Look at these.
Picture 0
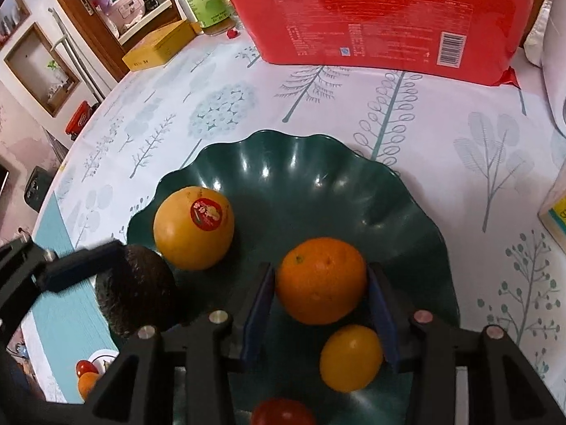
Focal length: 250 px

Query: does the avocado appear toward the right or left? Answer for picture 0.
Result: left
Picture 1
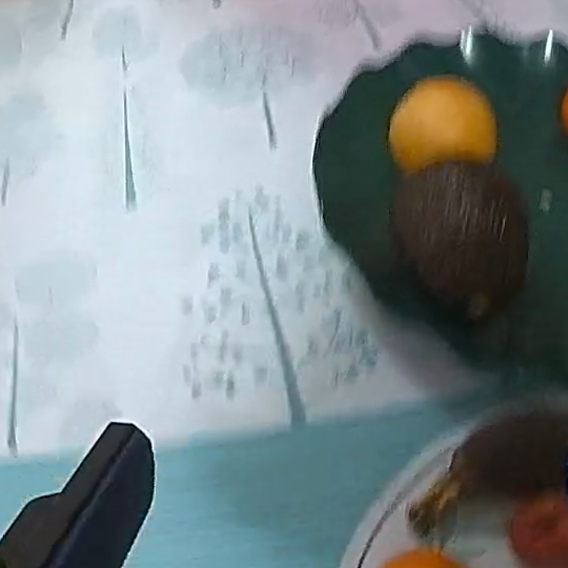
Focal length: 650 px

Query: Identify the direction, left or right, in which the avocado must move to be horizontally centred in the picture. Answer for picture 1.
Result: left
